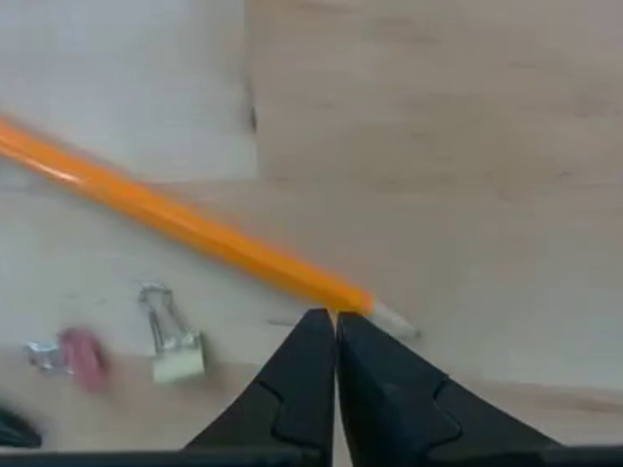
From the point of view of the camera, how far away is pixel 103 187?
0.415ft

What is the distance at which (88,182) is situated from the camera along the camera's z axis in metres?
0.127

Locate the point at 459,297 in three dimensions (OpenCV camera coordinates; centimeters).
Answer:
(3.2, 1.4, 11.7)

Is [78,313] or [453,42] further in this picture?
[78,313]

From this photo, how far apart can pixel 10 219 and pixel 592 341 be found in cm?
14.2

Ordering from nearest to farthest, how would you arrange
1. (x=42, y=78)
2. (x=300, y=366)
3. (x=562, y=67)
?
(x=300, y=366)
(x=562, y=67)
(x=42, y=78)

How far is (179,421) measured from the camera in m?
0.145

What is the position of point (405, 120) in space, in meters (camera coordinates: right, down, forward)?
(0.018, -0.023, 0.109)

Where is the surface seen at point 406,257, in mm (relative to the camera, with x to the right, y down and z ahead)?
(20, 5, 117)

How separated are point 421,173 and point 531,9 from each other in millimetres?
35

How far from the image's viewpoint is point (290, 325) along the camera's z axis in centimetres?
12.8

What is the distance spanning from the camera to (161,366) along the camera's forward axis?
0.136 m

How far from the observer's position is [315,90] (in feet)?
0.366

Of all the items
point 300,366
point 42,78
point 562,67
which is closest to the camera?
point 300,366

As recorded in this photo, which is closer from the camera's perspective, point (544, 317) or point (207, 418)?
point (544, 317)

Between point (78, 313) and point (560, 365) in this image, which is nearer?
point (560, 365)

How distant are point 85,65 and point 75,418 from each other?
9.9 cm

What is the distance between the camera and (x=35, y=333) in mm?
148

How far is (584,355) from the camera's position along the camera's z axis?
114mm

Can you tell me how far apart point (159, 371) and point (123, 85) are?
0.070 meters

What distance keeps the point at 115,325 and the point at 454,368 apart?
86mm

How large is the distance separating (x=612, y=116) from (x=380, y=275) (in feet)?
0.176

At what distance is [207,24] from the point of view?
11.3 centimetres
